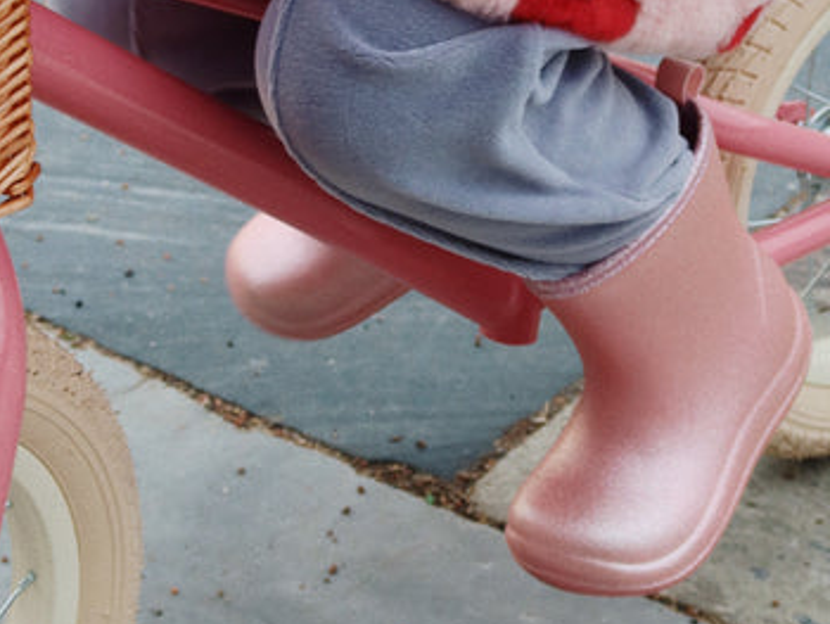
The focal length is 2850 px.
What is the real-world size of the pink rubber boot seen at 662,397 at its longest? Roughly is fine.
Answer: ~0.2 m
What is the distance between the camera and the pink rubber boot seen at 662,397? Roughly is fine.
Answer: ~1.2 m
